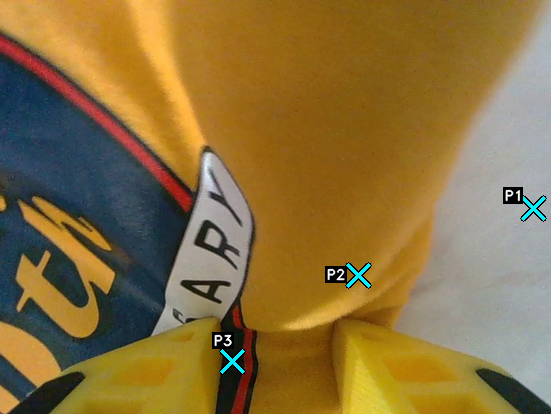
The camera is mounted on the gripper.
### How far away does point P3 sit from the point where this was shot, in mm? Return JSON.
{"result_mm": 93}

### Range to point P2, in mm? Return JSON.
{"result_mm": 83}

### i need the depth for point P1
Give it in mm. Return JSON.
{"result_mm": 78}

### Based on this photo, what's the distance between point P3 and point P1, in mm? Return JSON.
{"result_mm": 85}

